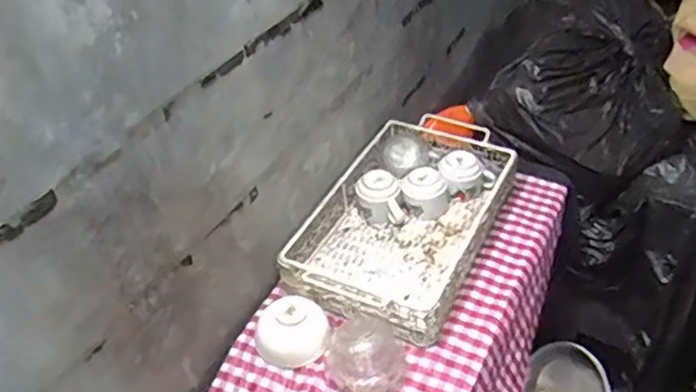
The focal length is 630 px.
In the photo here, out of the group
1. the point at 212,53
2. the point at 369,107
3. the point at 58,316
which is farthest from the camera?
the point at 369,107

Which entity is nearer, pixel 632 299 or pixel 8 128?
pixel 8 128

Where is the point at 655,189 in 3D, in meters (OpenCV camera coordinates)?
(0.581, -0.012, 1.155)

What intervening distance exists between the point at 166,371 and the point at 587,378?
1043mm

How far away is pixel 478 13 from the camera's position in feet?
4.984

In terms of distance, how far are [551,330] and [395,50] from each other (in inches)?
29.93

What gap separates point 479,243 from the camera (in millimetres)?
1048

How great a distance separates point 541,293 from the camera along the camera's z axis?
1061mm

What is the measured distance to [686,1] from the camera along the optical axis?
1.203m

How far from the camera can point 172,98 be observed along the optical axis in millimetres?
704

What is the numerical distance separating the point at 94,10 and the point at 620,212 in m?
0.986

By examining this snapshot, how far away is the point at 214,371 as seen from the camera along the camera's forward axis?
0.920 m

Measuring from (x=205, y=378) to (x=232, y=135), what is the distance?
356 millimetres

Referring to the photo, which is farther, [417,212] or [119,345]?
[417,212]

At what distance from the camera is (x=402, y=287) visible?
1.002m

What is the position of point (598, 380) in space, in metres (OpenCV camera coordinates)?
(0.585, 0.433, 1.435)

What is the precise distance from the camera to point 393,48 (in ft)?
3.920

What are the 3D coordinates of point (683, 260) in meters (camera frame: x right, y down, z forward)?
(0.632, 0.121, 1.148)

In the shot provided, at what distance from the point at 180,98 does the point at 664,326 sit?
1050 mm

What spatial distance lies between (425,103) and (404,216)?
0.389 m

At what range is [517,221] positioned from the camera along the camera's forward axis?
1.086 metres

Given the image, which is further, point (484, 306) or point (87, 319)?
point (484, 306)

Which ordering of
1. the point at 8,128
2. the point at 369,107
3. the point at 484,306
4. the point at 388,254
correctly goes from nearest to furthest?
the point at 8,128 → the point at 484,306 → the point at 388,254 → the point at 369,107
